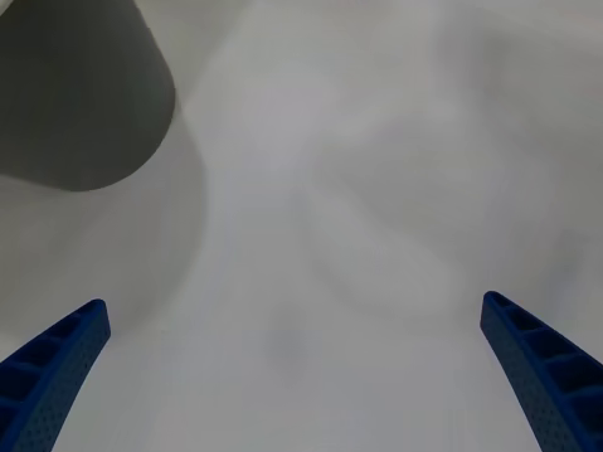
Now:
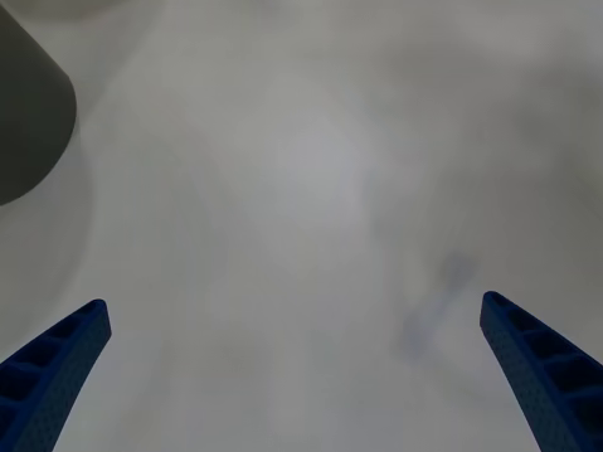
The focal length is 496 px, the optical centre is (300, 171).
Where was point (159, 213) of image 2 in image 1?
[280, 197]
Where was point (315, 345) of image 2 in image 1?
[451, 320]
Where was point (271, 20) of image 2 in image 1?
[374, 4]
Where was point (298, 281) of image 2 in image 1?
[430, 261]
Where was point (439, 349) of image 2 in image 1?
[566, 320]
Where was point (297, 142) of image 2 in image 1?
[415, 128]
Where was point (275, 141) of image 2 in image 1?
[392, 127]
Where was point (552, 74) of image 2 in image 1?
out of view
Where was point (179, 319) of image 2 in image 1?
[314, 300]
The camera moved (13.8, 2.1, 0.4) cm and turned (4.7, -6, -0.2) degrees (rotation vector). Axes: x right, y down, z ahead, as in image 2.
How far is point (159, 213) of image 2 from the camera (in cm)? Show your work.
Match in image 1: (280, 197)
Lens distortion: small
Corrected for the turn = (280, 197) rotated by (-4.7, 6, 0.2) degrees = (332, 238)
Parallax in x = 332 − 159 = 173 px
Pixels from centre = 332 − 300 = 32 px
Depth = (focal length × move right − pixels from centre × move ahead) ÷ parallax = (496 × 13.8 − 32 × 0.4) ÷ 173 = (6844.8 − 12.8) ÷ 173 = 6832 ÷ 173 = 39.5 cm
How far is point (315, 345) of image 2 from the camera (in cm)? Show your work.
Match in image 1: (451, 320)
Lens distortion: small
Corrected for the turn = (451, 320) rotated by (-4.7, 6, 0.2) degrees = (515, 373)
Parallax in x = 515 − 315 = 200 px
Pixels from centre = 515 − 300 = 215 px
Depth = (focal length × move right − pixels from centre × move ahead) ÷ parallax = (496 × 13.8 − 215 × 0.4) ÷ 200 = (6844.8 − 86) ÷ 200 = 6758.8 ÷ 200 = 33.8 cm
